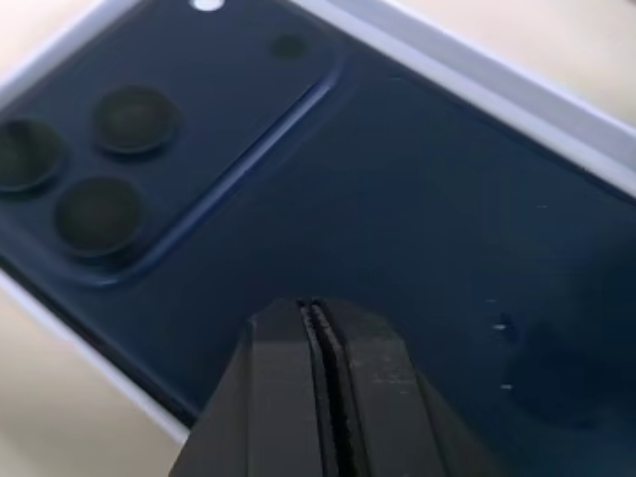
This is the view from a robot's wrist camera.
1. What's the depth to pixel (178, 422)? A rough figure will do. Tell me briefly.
Close to 0.10 metres.
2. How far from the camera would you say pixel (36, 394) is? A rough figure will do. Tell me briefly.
Pixel (36, 394) sits about 0.12 metres away.
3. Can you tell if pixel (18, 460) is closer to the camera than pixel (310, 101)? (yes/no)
Yes
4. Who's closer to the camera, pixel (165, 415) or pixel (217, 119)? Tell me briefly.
The nearer one is pixel (165, 415).
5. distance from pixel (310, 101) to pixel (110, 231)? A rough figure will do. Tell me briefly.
Straight line: 0.05 metres.
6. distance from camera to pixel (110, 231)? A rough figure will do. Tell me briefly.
0.12 metres or so.
